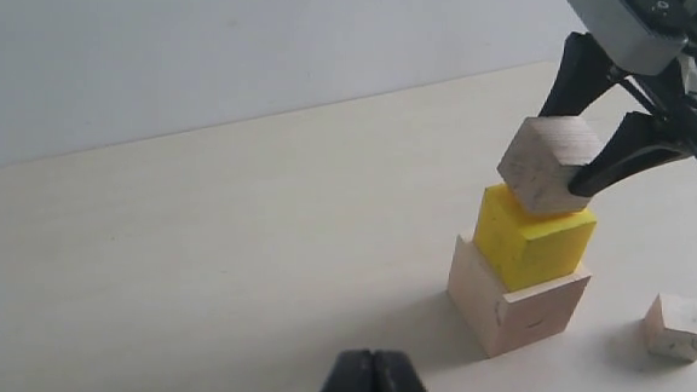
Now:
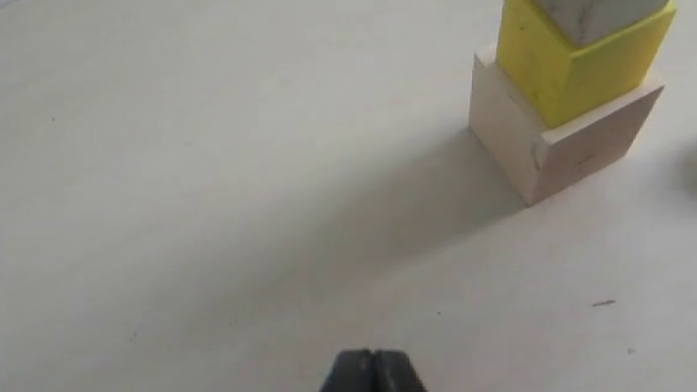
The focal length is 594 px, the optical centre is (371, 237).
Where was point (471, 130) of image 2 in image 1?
[448, 293]
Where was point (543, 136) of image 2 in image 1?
[504, 296]
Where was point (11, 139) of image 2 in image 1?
[71, 249]
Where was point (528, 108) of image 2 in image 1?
[494, 275]
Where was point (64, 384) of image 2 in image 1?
out of view
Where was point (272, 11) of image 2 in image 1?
[302, 188]
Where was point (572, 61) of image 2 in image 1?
[527, 241]
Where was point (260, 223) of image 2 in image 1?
[270, 341]
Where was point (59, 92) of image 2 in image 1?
[120, 220]
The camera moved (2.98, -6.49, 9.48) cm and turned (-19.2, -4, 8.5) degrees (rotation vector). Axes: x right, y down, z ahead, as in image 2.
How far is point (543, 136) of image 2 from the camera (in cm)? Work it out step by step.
Match in image 1: (504, 296)
Lens distortion: small
With the camera's turn undone = (504, 296) rotated by (19.2, 4, -8.5) degrees = (546, 69)
Shift in y = 69 - 136 = -67 px
Pixels from centre = 69 - 237 = -168 px
Depth = (focal length * move down - pixels from centre * move ahead) / shift = (594 * (-6.49) - (-168) * 9.48) / (-67) = (-3855.06 - (-1592.64)) / (-67) = -2262.42 / (-67) = 33.8 cm
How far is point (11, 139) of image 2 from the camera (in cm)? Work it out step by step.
Match in image 1: (71, 249)
Lens distortion: small
With the camera's turn undone = (71, 249) rotated by (19.2, 4, -8.5) degrees = (102, 90)
Shift in x = 102 - 11 = 91 px
Pixels from centre = 102 - 371 = -269 px
Depth = (focal length * move right - pixels from centre * move ahead) / shift = (594 * 2.98 - (-269) * 9.48) / 91 = (1770.12 - (-2550.12)) / 91 = 4320.24 / 91 = 47.5 cm
